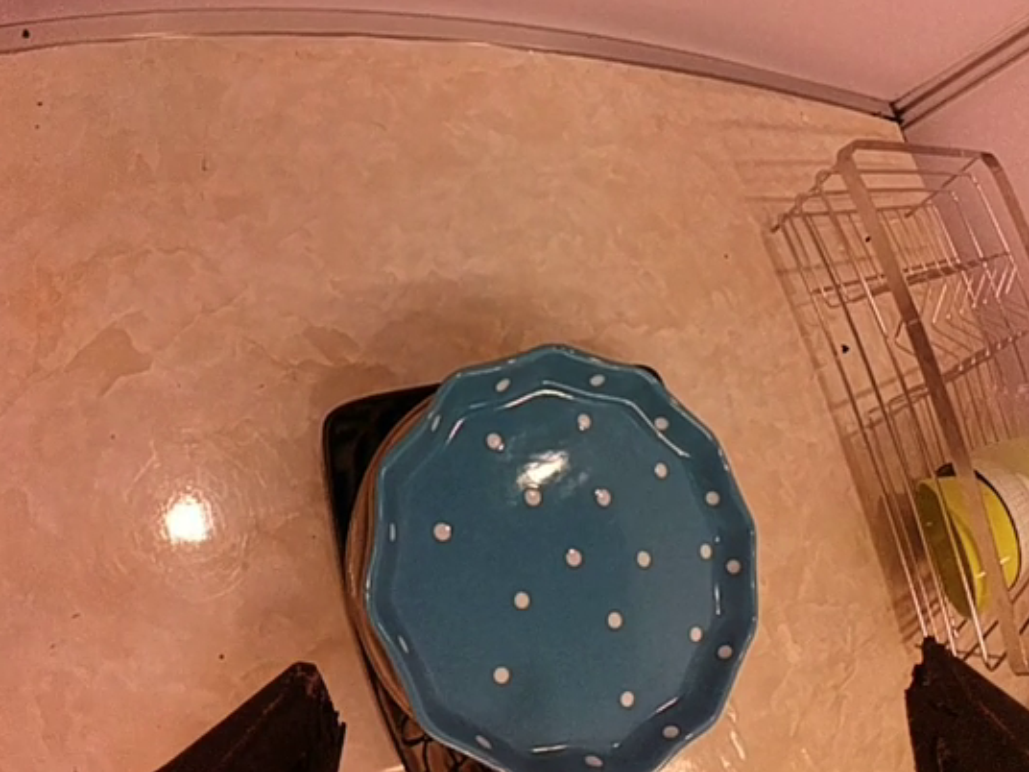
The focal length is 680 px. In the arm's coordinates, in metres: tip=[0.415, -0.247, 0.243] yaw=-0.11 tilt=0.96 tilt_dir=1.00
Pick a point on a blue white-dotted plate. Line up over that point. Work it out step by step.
Blue white-dotted plate: at (563, 596)
Spot straight below the gripper: (380, 646)
Gap right in the image ≈ 0.082 m
Gap up in the image ≈ 0.022 m
Image right, in the arm's axes = (cos(yaw), sin(yaw)) = (cos(-0.11), sin(-0.11)) = (0.994, -0.110)
Image up, in the arm's axes = (-sin(yaw), cos(yaw)) = (0.110, 0.994)
Move = gap right × image right + gap up × image up = 0.082 × (0.994, -0.110) + 0.022 × (0.110, 0.994) = (0.084, 0.013) m
Target = tip + move = (0.415, -0.247) + (0.084, 0.013) = (0.499, -0.234) m
Length of the move = √(0.084² + 0.013²) = 0.085 m
Lined up already (within 0.02 m)? 0.085 ≥ 0.02, so no
